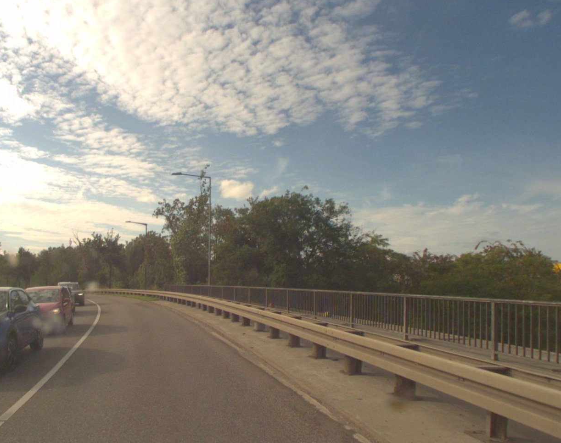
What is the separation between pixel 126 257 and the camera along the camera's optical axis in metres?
56.7

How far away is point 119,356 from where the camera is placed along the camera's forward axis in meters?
8.25

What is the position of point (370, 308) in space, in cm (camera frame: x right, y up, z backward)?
(219, -220, -1204)

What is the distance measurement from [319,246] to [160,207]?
1811 cm

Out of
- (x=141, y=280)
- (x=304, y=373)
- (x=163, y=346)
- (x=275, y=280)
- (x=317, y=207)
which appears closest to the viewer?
(x=304, y=373)

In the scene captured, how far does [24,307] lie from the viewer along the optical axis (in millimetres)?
7660

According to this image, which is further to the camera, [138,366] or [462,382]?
[138,366]

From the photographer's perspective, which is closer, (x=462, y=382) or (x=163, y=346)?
(x=462, y=382)

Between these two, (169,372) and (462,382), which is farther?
(169,372)

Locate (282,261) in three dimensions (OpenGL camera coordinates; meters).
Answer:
(0.03, -2.83, -33.38)

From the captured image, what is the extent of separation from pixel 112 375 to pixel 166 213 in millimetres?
36823

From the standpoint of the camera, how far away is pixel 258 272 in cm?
3287

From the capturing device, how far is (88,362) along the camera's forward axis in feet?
25.0

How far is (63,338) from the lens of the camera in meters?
10.9

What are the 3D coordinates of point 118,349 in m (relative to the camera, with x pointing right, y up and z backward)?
(-3.49, -2.73, -9.03)

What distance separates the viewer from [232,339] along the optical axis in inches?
415

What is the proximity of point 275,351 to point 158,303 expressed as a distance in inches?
785

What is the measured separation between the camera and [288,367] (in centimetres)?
705

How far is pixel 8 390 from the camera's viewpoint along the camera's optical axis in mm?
5412

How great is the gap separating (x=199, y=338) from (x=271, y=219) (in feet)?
70.1

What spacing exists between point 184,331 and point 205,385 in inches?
257

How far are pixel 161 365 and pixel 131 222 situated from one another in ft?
155

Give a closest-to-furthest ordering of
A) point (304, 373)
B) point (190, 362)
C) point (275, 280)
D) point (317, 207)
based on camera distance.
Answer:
point (304, 373) → point (190, 362) → point (275, 280) → point (317, 207)
